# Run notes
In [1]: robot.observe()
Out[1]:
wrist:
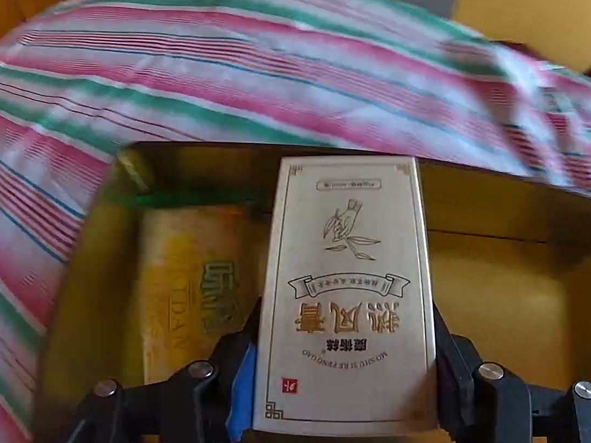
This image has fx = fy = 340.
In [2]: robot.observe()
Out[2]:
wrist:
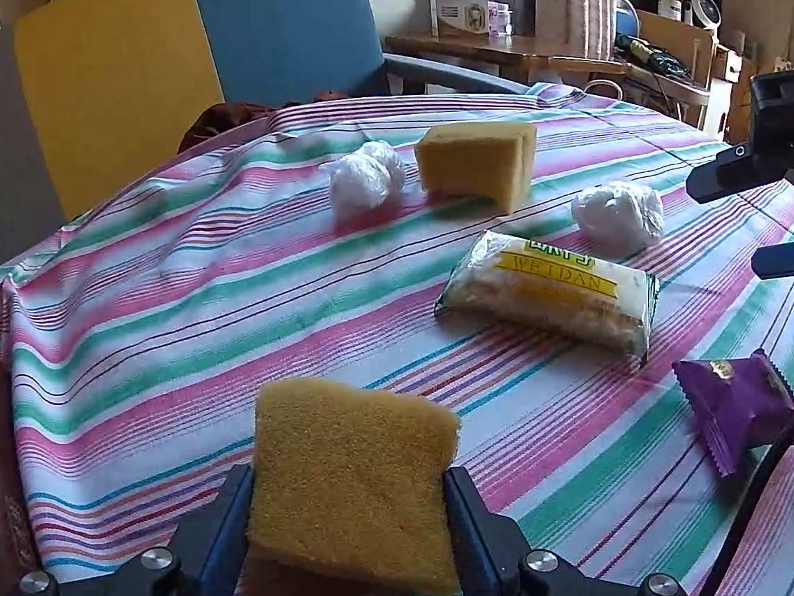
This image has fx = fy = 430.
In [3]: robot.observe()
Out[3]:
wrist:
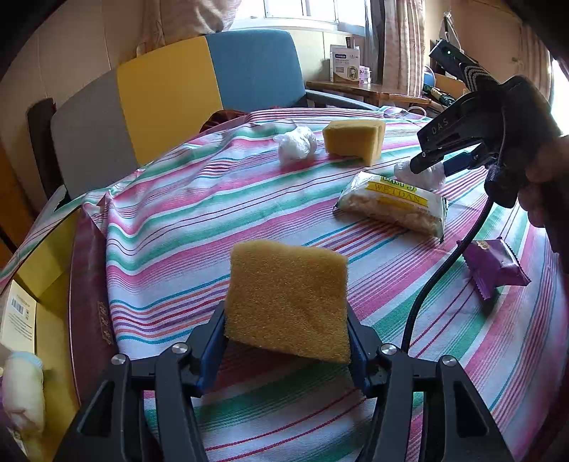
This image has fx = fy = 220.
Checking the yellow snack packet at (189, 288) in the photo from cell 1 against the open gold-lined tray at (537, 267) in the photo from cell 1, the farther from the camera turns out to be the open gold-lined tray.
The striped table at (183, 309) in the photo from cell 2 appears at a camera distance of 0.216 meters.
